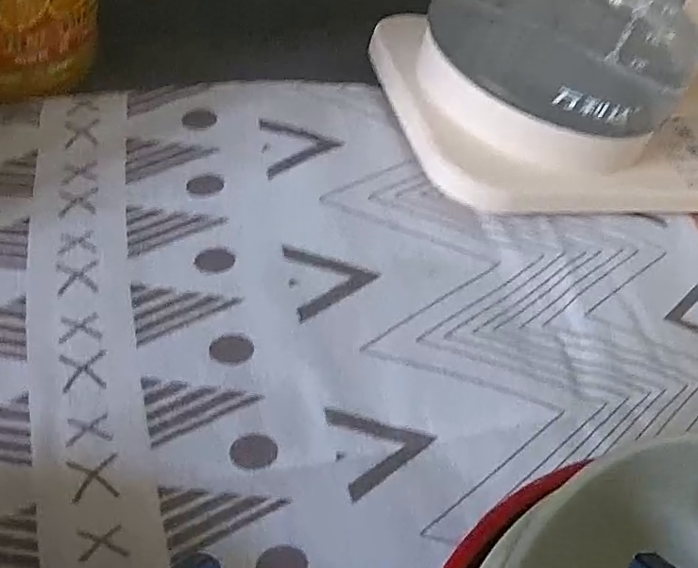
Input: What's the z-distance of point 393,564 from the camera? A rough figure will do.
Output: 9 in.
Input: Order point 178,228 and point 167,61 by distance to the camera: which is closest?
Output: That would be point 178,228.
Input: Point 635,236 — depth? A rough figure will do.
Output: About 15 in.
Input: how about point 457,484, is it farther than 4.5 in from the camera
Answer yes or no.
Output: yes
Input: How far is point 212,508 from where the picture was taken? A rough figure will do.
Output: Maybe 9 in.
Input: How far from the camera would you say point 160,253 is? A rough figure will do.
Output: 12 in, roughly.
